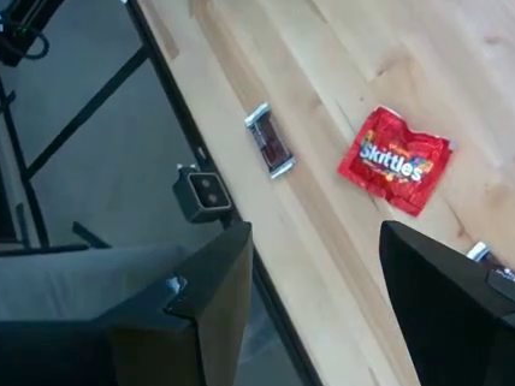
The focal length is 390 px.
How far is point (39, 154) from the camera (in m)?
2.140
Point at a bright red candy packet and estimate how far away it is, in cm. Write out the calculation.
Location: (394, 164)
Edges: (357, 137), (437, 181)
Size in pixels = √((437 − 357)² + (181 − 137)²) = 91 px
Actual size ≈ 7.9 cm
Distance = focal length × actual size / size in pixels = 390 × 7.9 / 91 = 33.9 cm
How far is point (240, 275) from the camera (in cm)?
8.5
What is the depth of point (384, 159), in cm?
33.8
